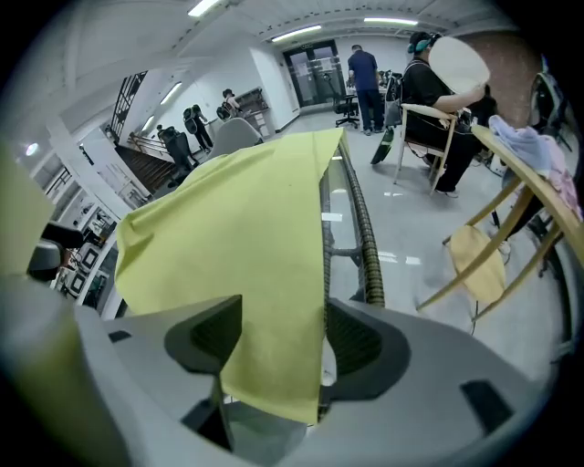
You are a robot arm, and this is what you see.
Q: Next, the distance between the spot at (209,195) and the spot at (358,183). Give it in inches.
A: 12.9in
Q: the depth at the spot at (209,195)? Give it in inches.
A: 12.5in
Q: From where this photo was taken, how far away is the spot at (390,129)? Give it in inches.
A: 31.9in
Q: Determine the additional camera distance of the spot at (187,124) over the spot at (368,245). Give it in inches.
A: 96.9in
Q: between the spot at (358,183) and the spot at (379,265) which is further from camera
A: The spot at (358,183)
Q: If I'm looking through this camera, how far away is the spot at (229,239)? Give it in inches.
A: 7.6in
